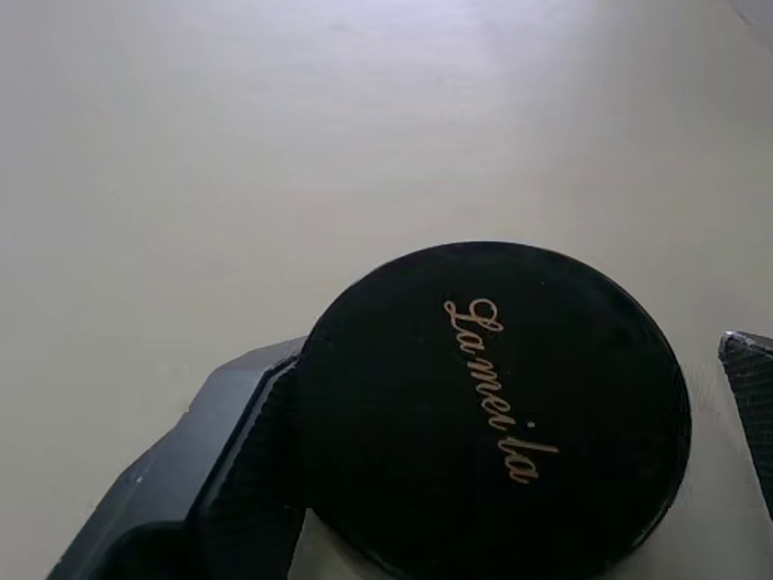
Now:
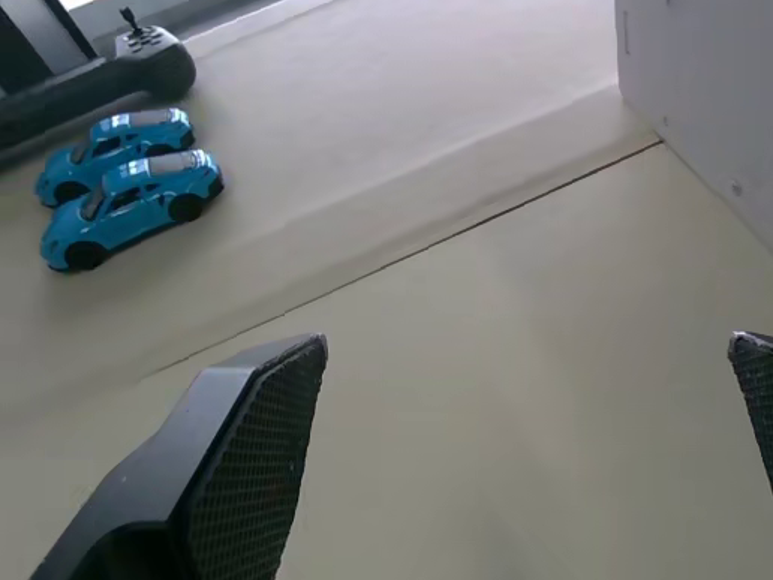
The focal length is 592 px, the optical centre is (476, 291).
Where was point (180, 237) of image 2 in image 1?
out of view
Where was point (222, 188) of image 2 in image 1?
out of view
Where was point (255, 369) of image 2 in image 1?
on the gripper
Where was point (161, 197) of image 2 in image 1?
out of view
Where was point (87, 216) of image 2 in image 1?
out of view
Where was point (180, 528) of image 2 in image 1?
on the gripper
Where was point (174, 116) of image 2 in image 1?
out of view
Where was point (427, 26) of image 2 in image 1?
out of view
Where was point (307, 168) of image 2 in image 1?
out of view
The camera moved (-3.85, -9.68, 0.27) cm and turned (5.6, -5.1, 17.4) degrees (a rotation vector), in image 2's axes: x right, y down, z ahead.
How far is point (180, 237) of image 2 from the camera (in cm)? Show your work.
Match in image 1: out of view, so can't triangulate
Depth: about 31.3 cm
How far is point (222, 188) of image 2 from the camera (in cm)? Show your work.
Match in image 1: out of view, so can't triangulate
Depth: about 32.9 cm
